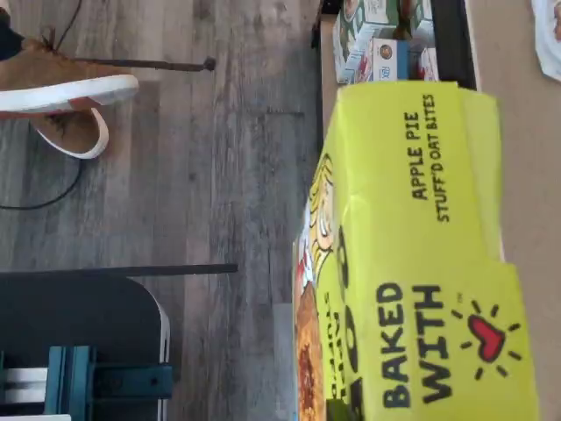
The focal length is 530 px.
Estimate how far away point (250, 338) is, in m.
1.03
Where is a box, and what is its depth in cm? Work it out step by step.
Position in the image: (384, 61)
Endpoints: (360, 60), (408, 60)
Size in the image = 408 − 360 = 48 px
Real size ≈ 8.9 cm
Depth = focal length × real size ÷ size in the image = 530 × 8.9 ÷ 48 = 98.3 cm
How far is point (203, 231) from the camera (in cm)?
108.5
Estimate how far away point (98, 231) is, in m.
1.07
